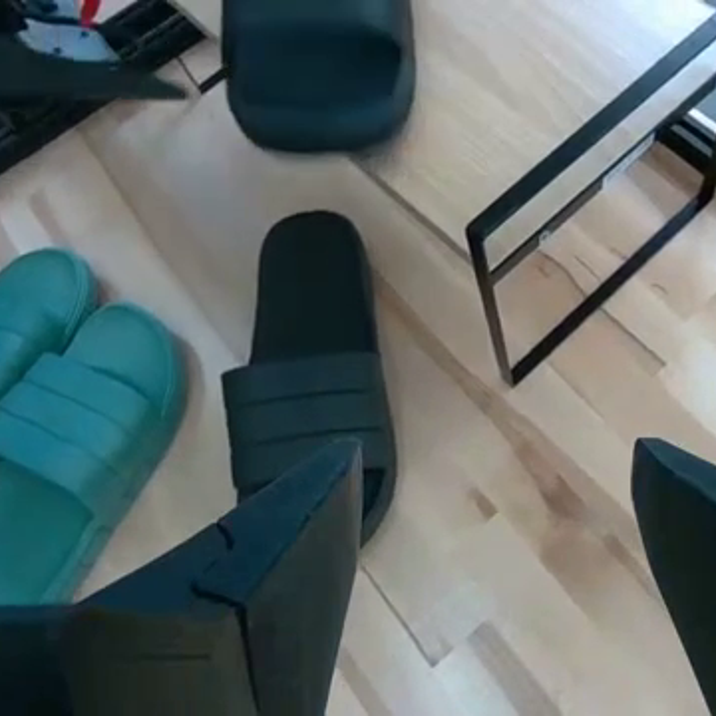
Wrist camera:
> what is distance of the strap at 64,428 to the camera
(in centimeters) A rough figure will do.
Roughly 41 centimeters.
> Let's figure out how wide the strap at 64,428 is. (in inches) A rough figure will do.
Roughly 4 inches.
